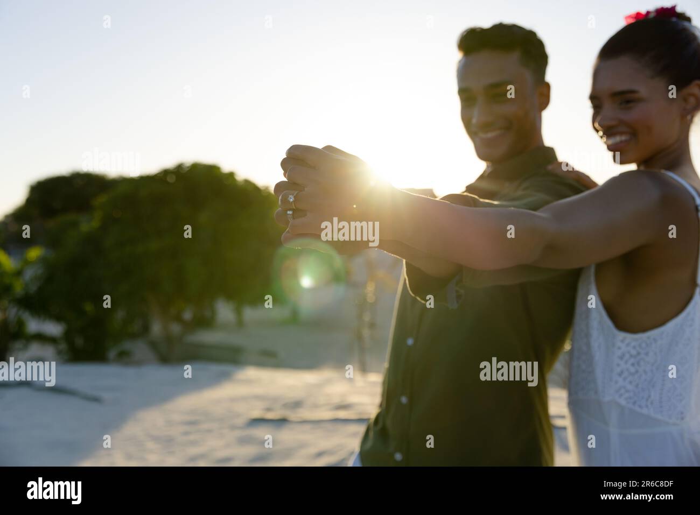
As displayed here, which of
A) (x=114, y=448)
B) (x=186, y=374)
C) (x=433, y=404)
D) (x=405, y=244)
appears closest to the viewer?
(x=405, y=244)

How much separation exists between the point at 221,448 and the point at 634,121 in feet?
14.7

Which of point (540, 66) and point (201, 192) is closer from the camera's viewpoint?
point (540, 66)

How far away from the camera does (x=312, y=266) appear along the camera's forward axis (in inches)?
966

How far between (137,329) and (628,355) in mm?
22557

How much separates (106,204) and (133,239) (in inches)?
63.8

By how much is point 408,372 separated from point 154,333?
25568 millimetres

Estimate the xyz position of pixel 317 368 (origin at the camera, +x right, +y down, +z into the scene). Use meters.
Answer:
(-0.99, 3.37, 17.98)

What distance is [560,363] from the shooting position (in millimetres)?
13703

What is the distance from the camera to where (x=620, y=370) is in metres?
1.45

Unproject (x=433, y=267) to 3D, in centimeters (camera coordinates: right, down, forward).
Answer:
(17, 2, 119)

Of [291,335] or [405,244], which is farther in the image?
[291,335]

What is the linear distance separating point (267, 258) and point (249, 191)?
2.15m

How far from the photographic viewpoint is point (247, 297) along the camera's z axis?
17.5 metres

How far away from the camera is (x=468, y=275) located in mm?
1165

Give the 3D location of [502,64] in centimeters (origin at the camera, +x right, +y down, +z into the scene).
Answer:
(47, -59, 181)

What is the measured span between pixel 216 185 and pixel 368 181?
687 inches

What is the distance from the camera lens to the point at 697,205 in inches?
50.1

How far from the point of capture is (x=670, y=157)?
1.44 m

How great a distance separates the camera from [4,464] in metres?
4.30

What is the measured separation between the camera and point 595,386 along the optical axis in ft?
5.05

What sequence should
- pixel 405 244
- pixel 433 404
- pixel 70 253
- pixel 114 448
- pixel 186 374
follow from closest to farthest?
pixel 405 244, pixel 433 404, pixel 114 448, pixel 186 374, pixel 70 253

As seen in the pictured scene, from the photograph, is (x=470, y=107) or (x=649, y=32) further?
(x=470, y=107)
